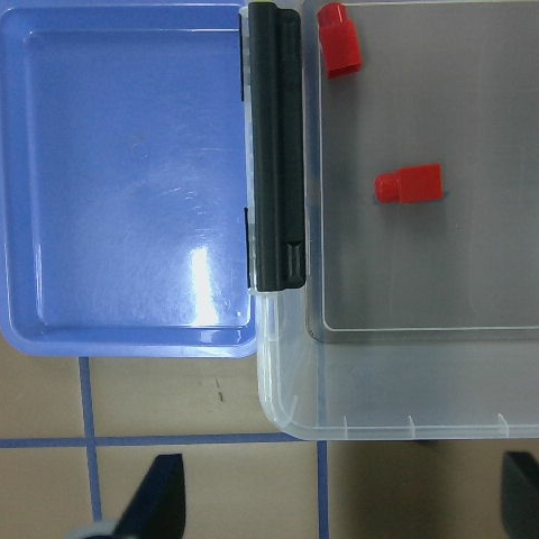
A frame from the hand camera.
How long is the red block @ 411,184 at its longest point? Best guess, 5.8 centimetres.
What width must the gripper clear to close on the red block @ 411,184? roughly 3.2 centimetres
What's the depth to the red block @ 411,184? 46.2 centimetres or so.
